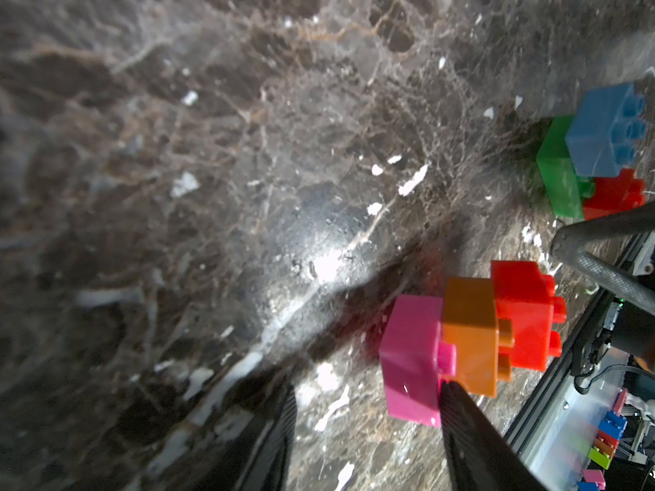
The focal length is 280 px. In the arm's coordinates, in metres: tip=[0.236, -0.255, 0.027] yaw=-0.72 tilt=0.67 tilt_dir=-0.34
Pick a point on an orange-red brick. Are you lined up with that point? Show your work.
Orange-red brick: at (525, 314)
Going straight down, the gripper lands at: (337, 367)
Gap right in the image ≈ 0.061 m
Gap up in the image ≈ 0.019 m
Image right, in the arm's axes = (cos(yaw), sin(yaw)) = (cos(-0.72), sin(-0.72)) = (0.752, -0.659)
Image up, in the arm's axes = (-sin(yaw), cos(yaw)) = (0.659, 0.752)
Move = gap right * image right + gap up * image up = 0.061 * (0.752, -0.659) + 0.019 * (0.659, 0.752) = (0.058, -0.026) m
Target = tip + move = (0.236, -0.255) + (0.058, -0.026) = (0.294, -0.281) m
Distance to move = sqrt(0.058^2 + (-0.026)^2) = 0.064 m
Lined up (within 0.02 m)? 0.064 >= 0.02, so no
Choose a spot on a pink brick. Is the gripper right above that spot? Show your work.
Pink brick: at (409, 361)
Going straight down, the gripper lands at: (337, 367)
Gap right in the image ≈ 0.014 m
Gap up in the image ≈ 0.011 m
Image right, in the arm's axes = (cos(yaw), sin(yaw)) = (cos(-0.72), sin(-0.72)) = (0.752, -0.659)
Image up, in the arm's axes = (-sin(yaw), cos(yaw)) = (0.659, 0.752)
Move = gap right * image right + gap up * image up = 0.014 * (0.752, -0.659) + 0.011 * (0.659, 0.752) = (0.018, -0.001) m
Target = tip + move = (0.236, -0.255) + (0.018, -0.001) = (0.254, -0.256) m
Distance to move = sqrt(0.018^2 + (-0.001)^2) = 0.018 m
Lined up (within 0.02 m)? 0.018 < 0.02, so yes
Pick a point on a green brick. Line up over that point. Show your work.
Green brick: at (558, 170)
Going straight down, the gripper lands at: (337, 367)
Gap right in the image ≈ 0.156 m
Gap up in the image ≈ 0.069 m
Image right, in the arm's axes = (cos(yaw), sin(yaw)) = (cos(-0.72), sin(-0.72)) = (0.752, -0.659)
Image up, in the arm's axes = (-sin(yaw), cos(yaw)) = (0.659, 0.752)
Move = gap right * image right + gap up * image up = 0.156 * (0.752, -0.659) + 0.069 * (0.659, 0.752) = (0.163, -0.051) m
Target = tip + move = (0.236, -0.255) + (0.163, -0.051) = (0.399, -0.306) m
Distance to move = sqrt(0.163^2 + (-0.051)^2) = 0.171 m
Lined up to begin with (within 0.02 m)? 0.171 >= 0.02, so no
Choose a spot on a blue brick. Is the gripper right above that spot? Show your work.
Blue brick: at (601, 132)
Going straight down, the gripper lands at: (337, 367)
Gap right in the image ≈ 0.136 m
Gap up in the image ≈ 0.086 m
Image right, in the arm's axes = (cos(yaw), sin(yaw)) = (cos(-0.72), sin(-0.72)) = (0.752, -0.659)
Image up, in the arm's axes = (-sin(yaw), cos(yaw)) = (0.659, 0.752)
Move = gap right * image right + gap up * image up = 0.136 * (0.752, -0.659) + 0.086 * (0.659, 0.752) = (0.159, -0.025) m
Target = tip + move = (0.236, -0.255) + (0.159, -0.025) = (0.395, -0.280) m
Distance to move = sqrt(0.159^2 + (-0.025)^2) = 0.161 m
Lined up (within 0.02 m)? 0.161 >= 0.02, so no
